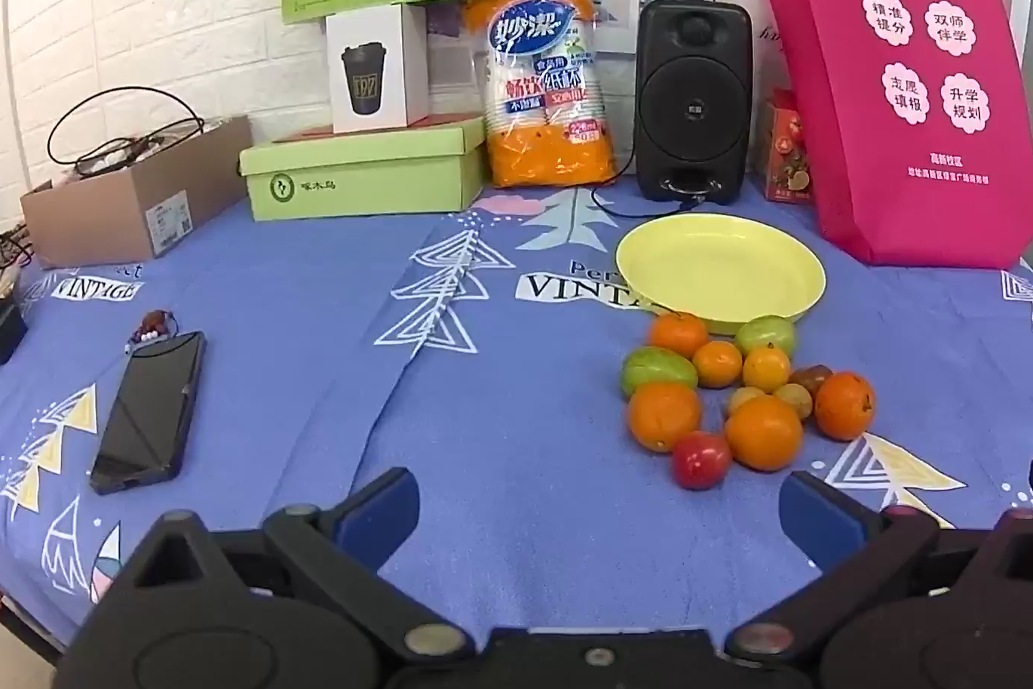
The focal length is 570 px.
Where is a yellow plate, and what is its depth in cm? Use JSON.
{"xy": [728, 272], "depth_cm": 50.8}
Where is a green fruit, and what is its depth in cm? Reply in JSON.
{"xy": [649, 363], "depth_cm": 36.0}
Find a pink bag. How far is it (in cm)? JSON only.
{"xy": [896, 36], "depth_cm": 51.3}
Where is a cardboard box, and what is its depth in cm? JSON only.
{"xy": [130, 213], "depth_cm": 46.8}
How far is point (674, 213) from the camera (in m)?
0.607
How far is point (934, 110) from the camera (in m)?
0.522
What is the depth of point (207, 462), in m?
0.296
